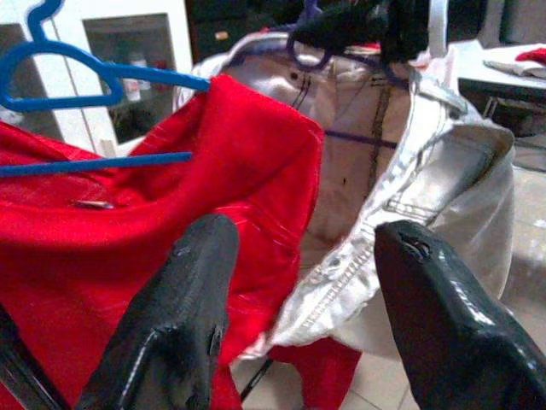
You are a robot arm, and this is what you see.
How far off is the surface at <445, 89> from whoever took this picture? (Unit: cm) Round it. Somewhere near 28 cm.
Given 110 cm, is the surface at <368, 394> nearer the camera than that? Yes.
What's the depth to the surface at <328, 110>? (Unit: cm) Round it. About 35 cm from the camera.
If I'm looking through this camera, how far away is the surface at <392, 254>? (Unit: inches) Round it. I'd say 3 in.
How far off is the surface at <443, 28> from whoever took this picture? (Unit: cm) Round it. 23 cm.
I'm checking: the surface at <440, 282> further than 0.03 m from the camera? Yes.
